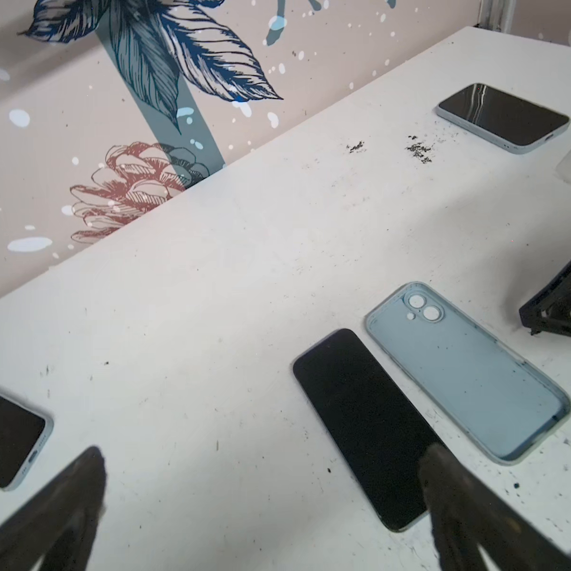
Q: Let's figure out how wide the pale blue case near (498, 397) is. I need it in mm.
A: Maybe 77 millimetres.
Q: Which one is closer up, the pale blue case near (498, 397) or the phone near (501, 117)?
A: It's the pale blue case.
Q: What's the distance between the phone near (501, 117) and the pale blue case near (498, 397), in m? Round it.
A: Roughly 0.35 metres.
